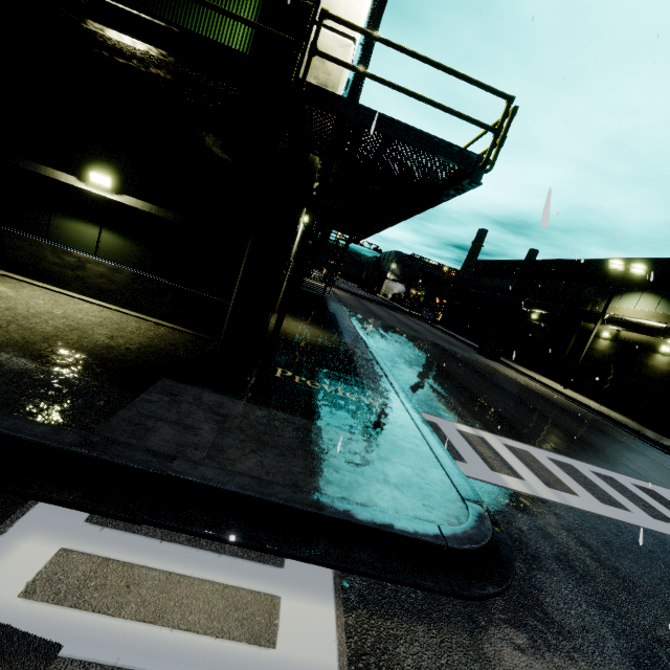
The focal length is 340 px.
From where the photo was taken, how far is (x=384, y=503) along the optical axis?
4.36 meters

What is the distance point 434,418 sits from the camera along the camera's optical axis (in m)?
9.22

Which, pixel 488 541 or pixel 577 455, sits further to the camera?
pixel 577 455

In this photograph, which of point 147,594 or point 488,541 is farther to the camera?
point 488,541

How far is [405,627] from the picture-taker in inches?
123

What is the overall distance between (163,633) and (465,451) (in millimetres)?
6750

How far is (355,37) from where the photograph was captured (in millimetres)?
7383

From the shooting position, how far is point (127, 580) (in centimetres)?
269

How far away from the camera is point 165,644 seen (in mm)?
2381

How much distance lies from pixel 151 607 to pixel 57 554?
90cm

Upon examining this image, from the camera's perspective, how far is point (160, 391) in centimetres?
512

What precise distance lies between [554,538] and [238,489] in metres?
5.22

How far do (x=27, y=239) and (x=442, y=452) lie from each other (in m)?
10.6

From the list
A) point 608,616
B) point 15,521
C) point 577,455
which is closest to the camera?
point 15,521

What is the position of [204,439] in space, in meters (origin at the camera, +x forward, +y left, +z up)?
(4.35, 1.69, -1.35)

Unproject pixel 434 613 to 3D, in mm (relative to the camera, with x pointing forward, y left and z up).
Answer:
(3359, -1003, -2798)

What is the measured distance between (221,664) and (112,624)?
2.71ft

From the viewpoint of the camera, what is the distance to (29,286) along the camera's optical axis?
7.91 m

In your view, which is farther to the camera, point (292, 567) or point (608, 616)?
point (608, 616)

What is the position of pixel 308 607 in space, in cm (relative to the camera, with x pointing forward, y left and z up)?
(298, 24, -243)

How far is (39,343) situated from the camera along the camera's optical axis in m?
5.78

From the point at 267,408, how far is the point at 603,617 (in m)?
5.25

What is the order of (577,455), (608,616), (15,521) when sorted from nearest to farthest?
1. (15,521)
2. (608,616)
3. (577,455)
